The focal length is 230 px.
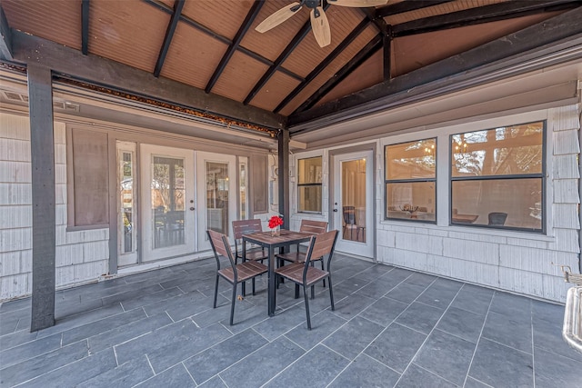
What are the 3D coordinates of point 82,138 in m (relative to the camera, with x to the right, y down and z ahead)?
(-3.04, -0.81, 3.38)

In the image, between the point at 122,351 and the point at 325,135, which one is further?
the point at 325,135

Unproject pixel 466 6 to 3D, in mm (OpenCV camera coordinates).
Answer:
(1858, -1988, 2461)

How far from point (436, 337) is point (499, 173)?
97.8 inches

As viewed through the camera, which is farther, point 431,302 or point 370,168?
point 370,168

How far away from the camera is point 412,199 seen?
4004mm

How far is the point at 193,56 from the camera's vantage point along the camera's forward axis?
2658 mm

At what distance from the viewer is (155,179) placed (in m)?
4.11

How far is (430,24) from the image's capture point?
273 cm

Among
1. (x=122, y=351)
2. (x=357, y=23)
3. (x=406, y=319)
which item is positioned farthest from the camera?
(x=357, y=23)

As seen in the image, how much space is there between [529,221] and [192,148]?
5.35 m

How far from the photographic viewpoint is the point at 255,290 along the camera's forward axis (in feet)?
9.99

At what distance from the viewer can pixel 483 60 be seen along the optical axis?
92.7 inches

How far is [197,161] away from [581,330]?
4910 mm

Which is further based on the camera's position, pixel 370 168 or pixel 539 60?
pixel 370 168

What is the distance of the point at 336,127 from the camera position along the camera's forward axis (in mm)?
4172

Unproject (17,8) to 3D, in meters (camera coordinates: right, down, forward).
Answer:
(-2.23, -1.51, 1.89)

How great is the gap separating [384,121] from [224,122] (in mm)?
2648

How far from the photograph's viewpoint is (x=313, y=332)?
2168 mm

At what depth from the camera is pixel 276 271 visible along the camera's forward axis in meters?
2.58

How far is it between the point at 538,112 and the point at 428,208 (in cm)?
177

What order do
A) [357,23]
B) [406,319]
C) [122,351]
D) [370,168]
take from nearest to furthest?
[122,351] → [406,319] → [357,23] → [370,168]

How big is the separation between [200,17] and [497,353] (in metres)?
3.98
